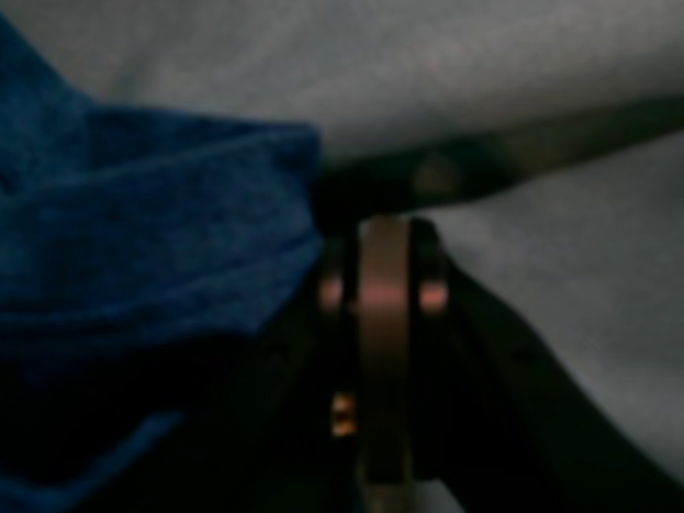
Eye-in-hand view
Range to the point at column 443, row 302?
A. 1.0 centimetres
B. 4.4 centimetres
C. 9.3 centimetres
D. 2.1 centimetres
C

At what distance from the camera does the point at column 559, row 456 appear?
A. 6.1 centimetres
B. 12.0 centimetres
A

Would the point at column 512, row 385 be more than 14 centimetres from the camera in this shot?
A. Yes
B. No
B

